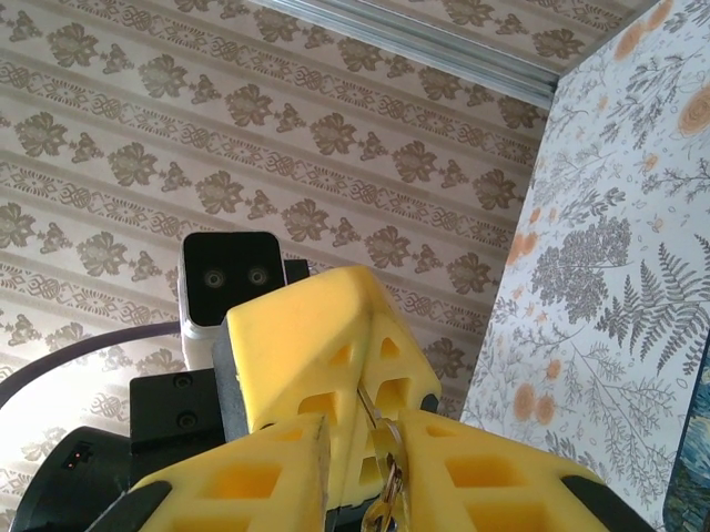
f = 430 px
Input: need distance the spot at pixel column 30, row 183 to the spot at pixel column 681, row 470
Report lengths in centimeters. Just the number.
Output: 80
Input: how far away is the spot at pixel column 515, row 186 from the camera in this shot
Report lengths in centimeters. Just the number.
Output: 70
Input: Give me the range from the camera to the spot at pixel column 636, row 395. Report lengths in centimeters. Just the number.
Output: 31
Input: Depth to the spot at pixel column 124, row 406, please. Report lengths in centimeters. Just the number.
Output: 64
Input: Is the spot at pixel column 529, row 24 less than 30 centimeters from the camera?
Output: No.
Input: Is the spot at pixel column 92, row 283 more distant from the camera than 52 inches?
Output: No.
